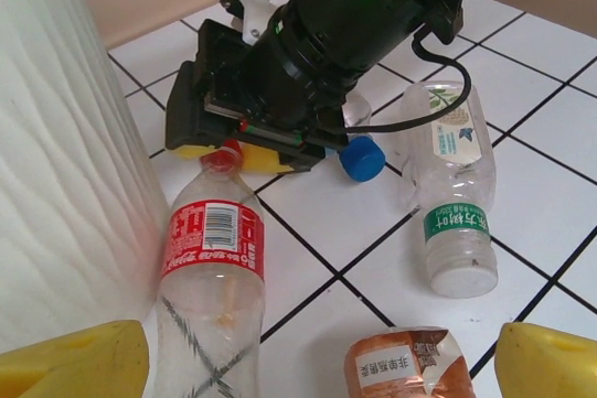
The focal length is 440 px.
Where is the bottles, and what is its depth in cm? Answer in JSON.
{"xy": [212, 293], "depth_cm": 23.8}
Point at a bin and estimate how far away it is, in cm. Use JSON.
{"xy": [41, 138], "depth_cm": 17.2}
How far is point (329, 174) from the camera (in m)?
0.359
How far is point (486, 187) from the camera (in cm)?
28.2
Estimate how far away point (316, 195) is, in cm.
34.6
